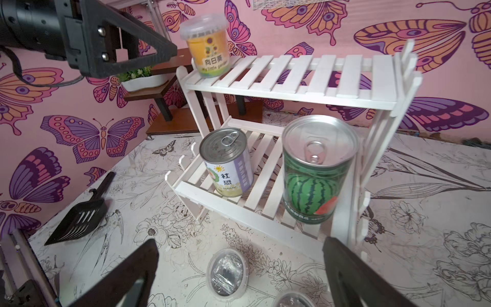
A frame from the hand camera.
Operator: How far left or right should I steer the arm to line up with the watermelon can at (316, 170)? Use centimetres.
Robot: That's 7.1 cm to the right.
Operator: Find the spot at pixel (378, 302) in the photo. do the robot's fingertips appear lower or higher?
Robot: The robot's fingertips are higher in the photo.
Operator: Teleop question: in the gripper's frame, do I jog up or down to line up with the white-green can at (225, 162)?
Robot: Move the gripper down.
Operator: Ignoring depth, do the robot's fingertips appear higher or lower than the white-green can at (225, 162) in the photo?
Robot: The robot's fingertips are lower in the photo.
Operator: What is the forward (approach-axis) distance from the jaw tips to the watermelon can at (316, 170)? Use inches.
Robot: 3.1 in from the fingertips.
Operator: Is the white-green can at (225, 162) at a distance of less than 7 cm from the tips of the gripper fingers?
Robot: nope
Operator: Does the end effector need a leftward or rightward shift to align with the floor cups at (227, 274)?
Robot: It's left for the floor cups at (227, 274).
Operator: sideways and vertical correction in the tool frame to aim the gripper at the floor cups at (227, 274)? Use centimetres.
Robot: Shift 2.4 cm to the left and 20.7 cm down.
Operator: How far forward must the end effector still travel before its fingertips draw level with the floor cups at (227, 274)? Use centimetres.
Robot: 10.6 cm in the pointing direction.
